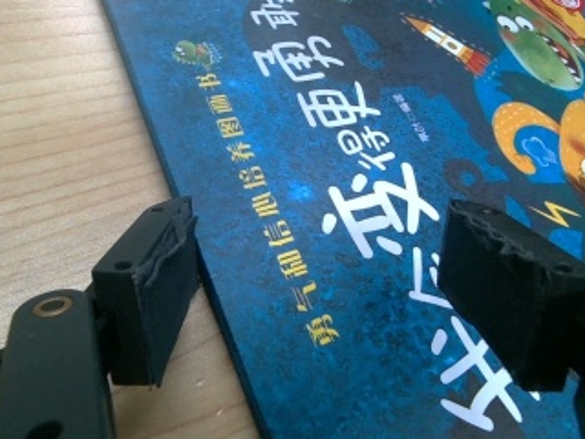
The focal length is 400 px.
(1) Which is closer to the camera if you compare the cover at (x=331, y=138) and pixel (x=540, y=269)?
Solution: pixel (x=540, y=269)
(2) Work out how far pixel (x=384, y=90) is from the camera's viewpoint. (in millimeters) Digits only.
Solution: 150
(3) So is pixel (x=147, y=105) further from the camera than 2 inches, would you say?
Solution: yep
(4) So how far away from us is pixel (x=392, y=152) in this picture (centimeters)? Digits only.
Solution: 13.0
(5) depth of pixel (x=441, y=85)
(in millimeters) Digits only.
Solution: 166
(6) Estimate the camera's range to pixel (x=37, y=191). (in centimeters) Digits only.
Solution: 10.4
